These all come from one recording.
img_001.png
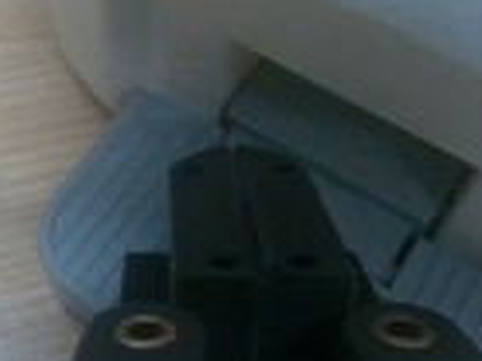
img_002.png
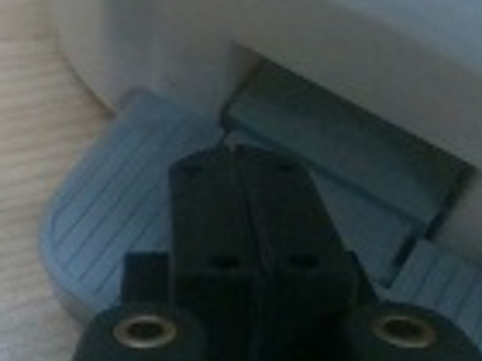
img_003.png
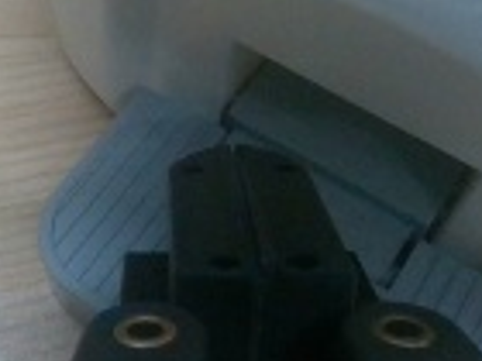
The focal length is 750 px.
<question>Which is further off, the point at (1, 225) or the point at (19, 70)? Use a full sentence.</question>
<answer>In this photo, of the point at (1, 225) and the point at (19, 70), the more distant one is the point at (19, 70).</answer>
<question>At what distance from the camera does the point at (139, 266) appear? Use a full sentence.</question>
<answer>The distance from the camera to the point at (139, 266) is 8.9 cm.</answer>
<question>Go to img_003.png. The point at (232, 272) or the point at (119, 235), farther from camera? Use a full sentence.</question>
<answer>For the point at (232, 272) versus the point at (119, 235), the deeper object is the point at (119, 235).</answer>
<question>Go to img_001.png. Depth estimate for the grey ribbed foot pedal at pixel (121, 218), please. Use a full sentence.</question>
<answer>The grey ribbed foot pedal at pixel (121, 218) is at a depth of 10.0 cm.</answer>
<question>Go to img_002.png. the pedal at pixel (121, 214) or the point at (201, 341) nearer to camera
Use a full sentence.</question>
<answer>Of the pedal at pixel (121, 214) and the point at (201, 341), the lower depth value goes to the point at (201, 341).</answer>
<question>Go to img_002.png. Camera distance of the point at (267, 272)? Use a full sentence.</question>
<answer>The distance from the camera to the point at (267, 272) is 7.8 cm.</answer>
